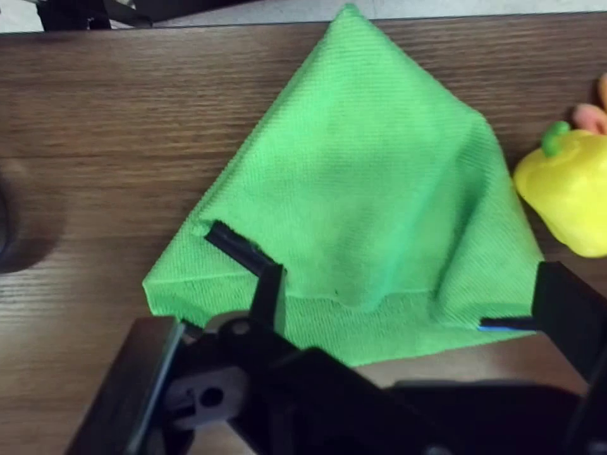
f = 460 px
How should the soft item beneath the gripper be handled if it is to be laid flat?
It should be grasped lightly by an edge or corner and drawn outward slowly so that the folds open.
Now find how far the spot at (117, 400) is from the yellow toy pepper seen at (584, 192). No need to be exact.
214 mm
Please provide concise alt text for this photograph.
A black robotic gripper is positioned over a partly folded green cloth on a dark wooden surface, with a yellow toy at the right.
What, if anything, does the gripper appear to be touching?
The gripper's fingers appear to be touching the green cloth.
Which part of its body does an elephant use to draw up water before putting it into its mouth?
Its trunk.
